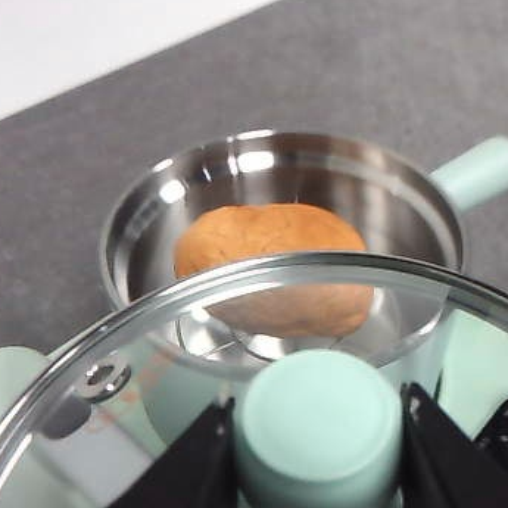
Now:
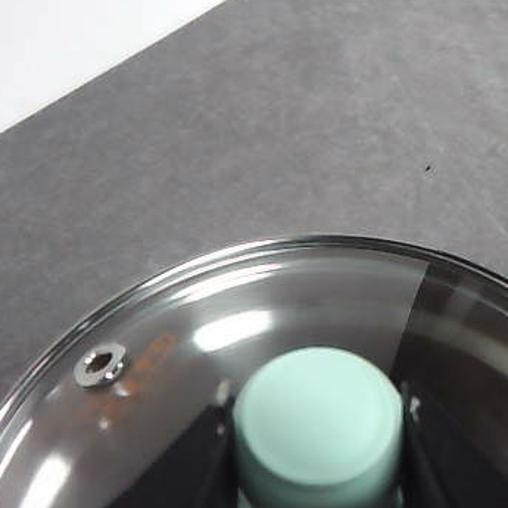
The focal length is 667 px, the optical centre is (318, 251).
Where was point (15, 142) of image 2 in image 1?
[101, 86]
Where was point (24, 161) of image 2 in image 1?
[107, 99]
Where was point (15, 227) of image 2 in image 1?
[99, 141]
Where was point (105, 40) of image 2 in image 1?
[175, 19]
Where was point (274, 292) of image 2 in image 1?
[275, 141]
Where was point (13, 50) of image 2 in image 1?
[108, 18]
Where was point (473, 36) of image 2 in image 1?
[462, 43]
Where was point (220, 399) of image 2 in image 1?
moved
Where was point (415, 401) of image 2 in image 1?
on the gripper
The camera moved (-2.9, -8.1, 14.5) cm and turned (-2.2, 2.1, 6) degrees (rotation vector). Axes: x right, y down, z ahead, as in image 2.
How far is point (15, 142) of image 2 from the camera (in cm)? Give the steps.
In image 1: (101, 86)
Lens distortion: small
Without the rotation = (101, 86) rotated by (2.2, -2.1, -6) degrees = (54, 82)
Shift in y = 82 - 142 = -60 px
Pixels from centre = 82 - 251 = -169 px
Depth = (focal length × move down - pixels from centre × move ahead) / shift = (667 × (-8.1) - (-169) × 14.5) / (-60) = (-5402.7 - (-2450.5)) / (-60) = -2952.2 / (-60) = 49.2 cm
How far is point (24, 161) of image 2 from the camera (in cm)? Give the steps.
In image 1: (107, 99)
Lens distortion: small
Without the rotation = (107, 99) rotated by (2.2, -2.1, -6) degrees = (61, 94)
Shift in y = 94 - 161 = -67 px
Pixels from centre = 94 - 251 = -157 px
Depth = (focal length × move down - pixels from centre × move ahead) / shift = (667 × (-8.1) - (-157) × 14.5) / (-67) = (-5402.7 - (-2276.5)) / (-67) = -3126.2 / (-67) = 46.7 cm
